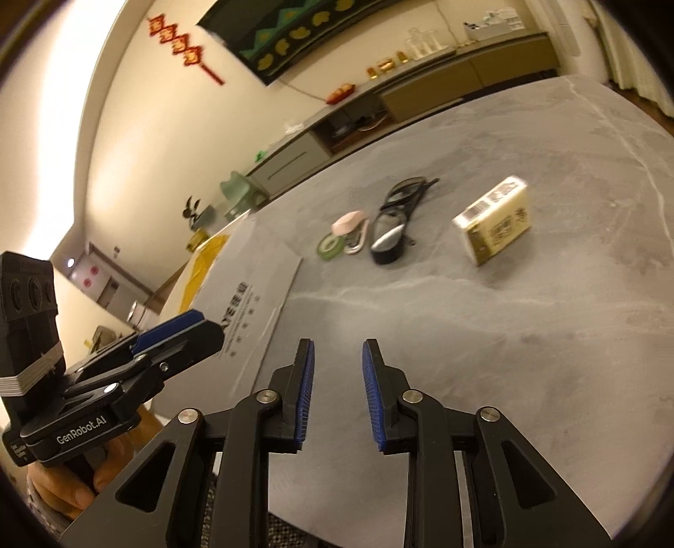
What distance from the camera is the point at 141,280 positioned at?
14.591ft

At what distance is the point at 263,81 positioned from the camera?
1366 millimetres

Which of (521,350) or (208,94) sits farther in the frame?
(208,94)

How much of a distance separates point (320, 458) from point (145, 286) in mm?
6062

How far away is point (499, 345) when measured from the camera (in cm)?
16.5

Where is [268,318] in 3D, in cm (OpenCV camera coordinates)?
(-9.2, 5.6, 35.6)

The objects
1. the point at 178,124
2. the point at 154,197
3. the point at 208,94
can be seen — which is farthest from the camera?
the point at 154,197

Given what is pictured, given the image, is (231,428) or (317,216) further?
(317,216)

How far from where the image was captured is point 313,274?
38.3cm

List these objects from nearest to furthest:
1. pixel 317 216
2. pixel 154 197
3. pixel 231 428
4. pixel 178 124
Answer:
pixel 231 428
pixel 317 216
pixel 178 124
pixel 154 197

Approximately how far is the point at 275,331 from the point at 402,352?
0.20 meters

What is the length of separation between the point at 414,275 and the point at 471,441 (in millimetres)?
211

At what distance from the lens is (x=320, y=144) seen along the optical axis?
4.964 feet

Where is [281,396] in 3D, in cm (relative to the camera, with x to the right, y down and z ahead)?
(-1.8, 4.0, 8.1)

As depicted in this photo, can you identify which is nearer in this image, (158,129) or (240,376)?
(240,376)

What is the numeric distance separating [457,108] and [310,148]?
1295mm

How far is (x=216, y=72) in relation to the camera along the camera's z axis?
53.93 inches

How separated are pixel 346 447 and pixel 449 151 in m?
0.42

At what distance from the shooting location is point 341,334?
0.915 ft

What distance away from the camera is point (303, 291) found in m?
0.37

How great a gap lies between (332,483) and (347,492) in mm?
18

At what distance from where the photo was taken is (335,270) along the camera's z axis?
353mm

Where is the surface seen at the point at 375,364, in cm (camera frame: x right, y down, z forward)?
(1.7, 3.4, 10.0)
